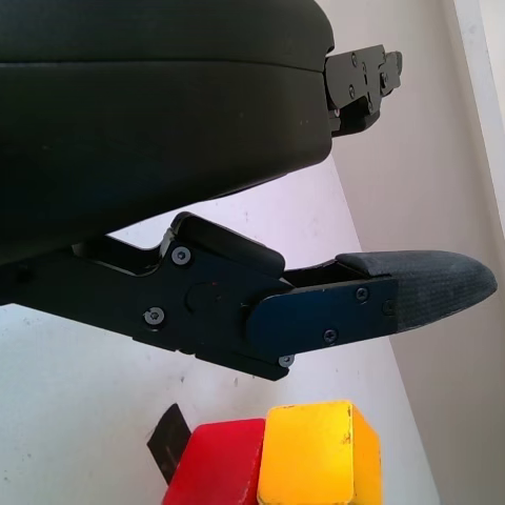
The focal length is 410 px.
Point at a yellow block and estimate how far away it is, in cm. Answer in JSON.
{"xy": [321, 457], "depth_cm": 17.9}
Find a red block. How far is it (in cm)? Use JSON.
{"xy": [218, 468], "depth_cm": 19.1}
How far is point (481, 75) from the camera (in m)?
0.355
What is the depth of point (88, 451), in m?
0.166
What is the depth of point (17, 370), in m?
0.149
